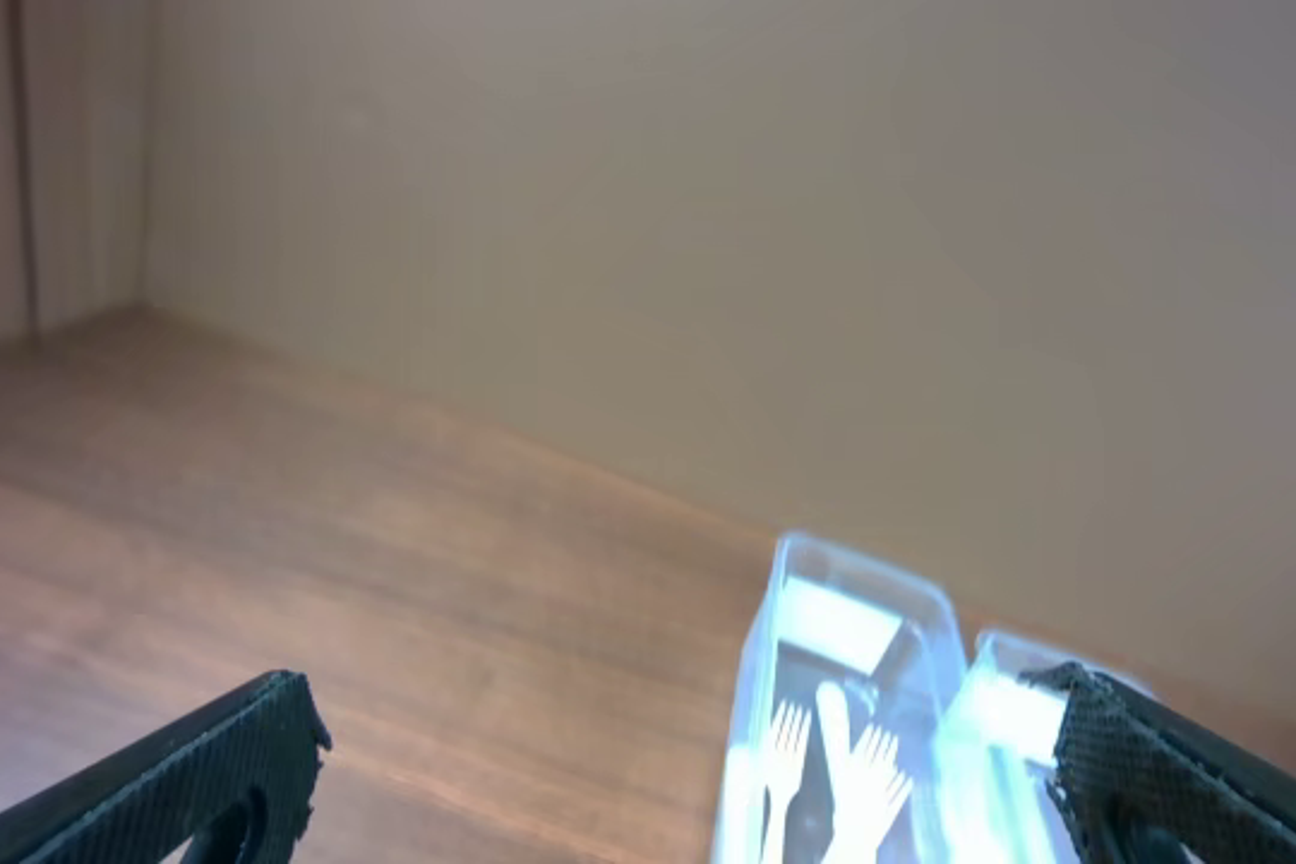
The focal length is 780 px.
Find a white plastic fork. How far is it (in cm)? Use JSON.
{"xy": [870, 805], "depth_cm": 49.4}
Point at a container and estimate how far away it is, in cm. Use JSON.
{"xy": [853, 627], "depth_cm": 58.0}
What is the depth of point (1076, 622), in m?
0.746
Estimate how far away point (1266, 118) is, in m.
0.531
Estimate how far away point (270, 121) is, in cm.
63.8
